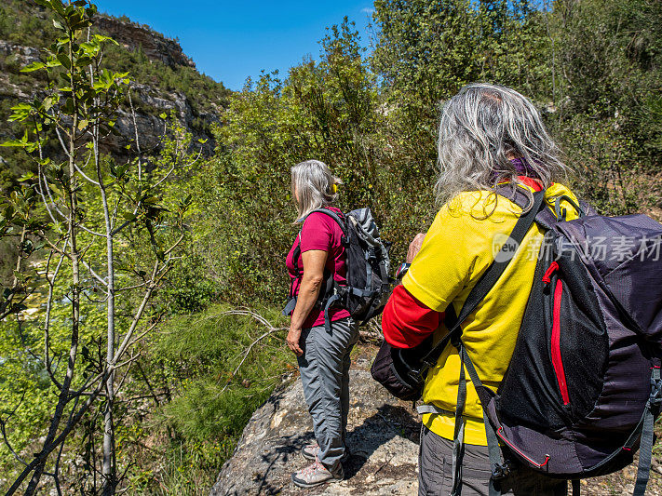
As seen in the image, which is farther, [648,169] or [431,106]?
[648,169]

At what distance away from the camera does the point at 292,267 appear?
213 cm

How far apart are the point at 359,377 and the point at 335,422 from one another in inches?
60.3

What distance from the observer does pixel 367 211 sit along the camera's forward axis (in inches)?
89.2

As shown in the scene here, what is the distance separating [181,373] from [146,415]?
137 centimetres

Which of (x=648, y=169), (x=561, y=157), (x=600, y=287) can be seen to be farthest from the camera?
(x=648, y=169)

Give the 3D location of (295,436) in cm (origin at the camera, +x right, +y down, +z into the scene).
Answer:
(-27, 141, 284)

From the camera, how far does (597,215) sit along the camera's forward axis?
3.42ft

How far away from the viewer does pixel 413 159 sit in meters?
4.64

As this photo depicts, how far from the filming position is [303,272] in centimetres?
209

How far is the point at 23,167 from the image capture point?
23.4m

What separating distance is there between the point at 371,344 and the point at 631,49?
10.8 metres

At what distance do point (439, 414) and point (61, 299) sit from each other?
7520 millimetres

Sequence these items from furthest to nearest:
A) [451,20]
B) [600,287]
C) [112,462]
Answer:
[451,20] → [112,462] → [600,287]

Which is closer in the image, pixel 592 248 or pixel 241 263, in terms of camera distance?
pixel 592 248

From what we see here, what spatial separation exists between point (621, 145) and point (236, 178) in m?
6.02

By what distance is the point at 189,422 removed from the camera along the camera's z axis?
3.86 meters

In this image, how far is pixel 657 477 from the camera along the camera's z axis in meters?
2.62

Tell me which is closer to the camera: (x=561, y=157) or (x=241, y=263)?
(x=561, y=157)

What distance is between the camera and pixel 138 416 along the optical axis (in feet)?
17.8

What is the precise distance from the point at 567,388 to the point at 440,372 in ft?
1.18

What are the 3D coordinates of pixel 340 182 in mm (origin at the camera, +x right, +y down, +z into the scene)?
(54, -391, 2282)

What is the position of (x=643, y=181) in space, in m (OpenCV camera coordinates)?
(5.64, -1.19, 6.94)
